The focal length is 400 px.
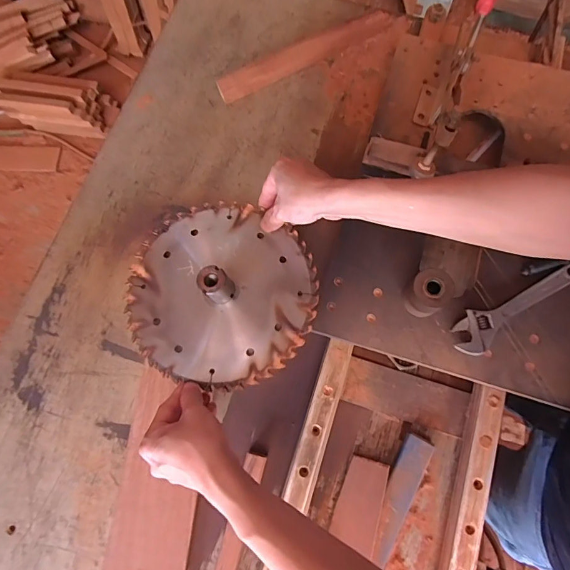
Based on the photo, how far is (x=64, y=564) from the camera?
52.6 centimetres

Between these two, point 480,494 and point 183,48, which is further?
point 183,48

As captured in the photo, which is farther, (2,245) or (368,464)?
(2,245)

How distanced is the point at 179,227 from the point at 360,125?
340 mm

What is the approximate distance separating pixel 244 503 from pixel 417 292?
0.286m

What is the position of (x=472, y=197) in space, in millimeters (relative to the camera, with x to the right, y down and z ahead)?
(170, -79, 349)

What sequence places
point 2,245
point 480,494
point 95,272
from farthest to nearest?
point 2,245
point 95,272
point 480,494

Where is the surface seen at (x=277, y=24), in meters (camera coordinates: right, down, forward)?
(-0.013, -0.471, 0.708)

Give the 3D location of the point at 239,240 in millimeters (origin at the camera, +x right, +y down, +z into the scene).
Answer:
(-59, -58, 525)

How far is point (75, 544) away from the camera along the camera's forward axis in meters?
0.531

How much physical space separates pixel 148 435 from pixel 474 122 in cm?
63.9

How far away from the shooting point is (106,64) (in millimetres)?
1587

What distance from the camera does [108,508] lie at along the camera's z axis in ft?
1.756

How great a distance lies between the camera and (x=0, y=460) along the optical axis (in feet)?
1.847

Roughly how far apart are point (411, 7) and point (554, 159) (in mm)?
1017

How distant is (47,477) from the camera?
1.812 ft

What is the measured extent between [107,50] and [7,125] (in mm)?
481

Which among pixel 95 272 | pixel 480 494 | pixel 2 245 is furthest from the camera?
pixel 2 245

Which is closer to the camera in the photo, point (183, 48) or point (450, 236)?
point (450, 236)

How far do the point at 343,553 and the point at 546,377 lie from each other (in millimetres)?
328

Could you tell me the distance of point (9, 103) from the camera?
1.478 metres

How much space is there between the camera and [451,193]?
35.9 centimetres

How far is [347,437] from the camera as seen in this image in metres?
0.534
